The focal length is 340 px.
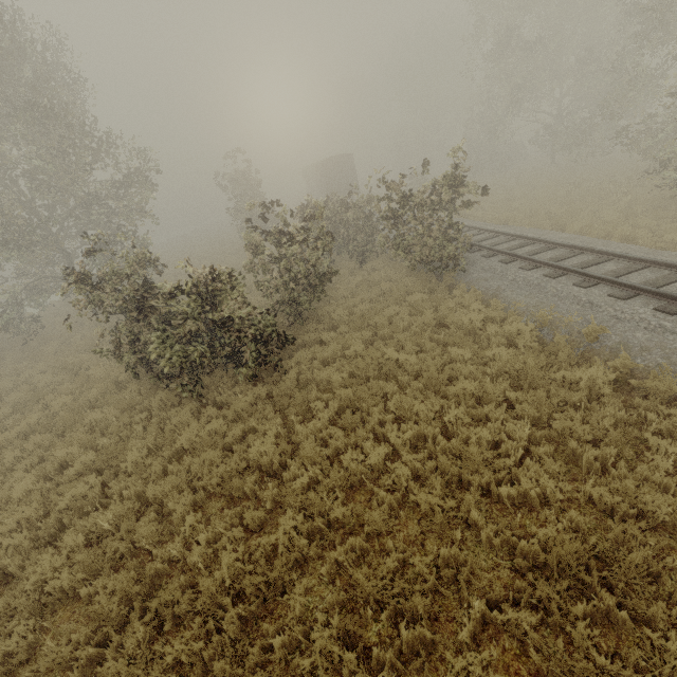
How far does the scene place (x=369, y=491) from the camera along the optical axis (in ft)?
19.3

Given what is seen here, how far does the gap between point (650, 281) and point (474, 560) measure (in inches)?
329

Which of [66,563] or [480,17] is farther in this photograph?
[480,17]

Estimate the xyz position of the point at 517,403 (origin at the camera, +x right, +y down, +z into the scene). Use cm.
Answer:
(352, 128, 664)

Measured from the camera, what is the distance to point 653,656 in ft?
10.9

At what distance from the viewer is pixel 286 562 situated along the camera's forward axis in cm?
491

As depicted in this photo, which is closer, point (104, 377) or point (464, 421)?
point (464, 421)

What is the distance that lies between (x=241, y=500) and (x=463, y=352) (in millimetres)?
5683

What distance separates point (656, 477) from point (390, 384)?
4658 millimetres

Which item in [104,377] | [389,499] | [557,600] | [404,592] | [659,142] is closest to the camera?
[557,600]

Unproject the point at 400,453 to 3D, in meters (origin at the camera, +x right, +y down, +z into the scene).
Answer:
(1.12, 2.08, 6.15)

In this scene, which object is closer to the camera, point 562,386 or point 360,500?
point 360,500

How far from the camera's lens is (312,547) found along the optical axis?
4980 millimetres

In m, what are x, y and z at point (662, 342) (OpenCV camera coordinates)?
(6.36, 0.07, 6.64)

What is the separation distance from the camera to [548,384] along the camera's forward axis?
6727mm

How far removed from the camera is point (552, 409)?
612 centimetres

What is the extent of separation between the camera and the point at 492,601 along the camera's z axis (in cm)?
402

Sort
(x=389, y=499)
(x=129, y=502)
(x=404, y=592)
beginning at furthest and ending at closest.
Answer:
(x=129, y=502) > (x=389, y=499) > (x=404, y=592)

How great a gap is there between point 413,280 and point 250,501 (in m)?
9.89

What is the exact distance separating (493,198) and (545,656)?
2490 centimetres

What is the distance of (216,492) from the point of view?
255 inches

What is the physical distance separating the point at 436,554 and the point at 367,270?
13.0m
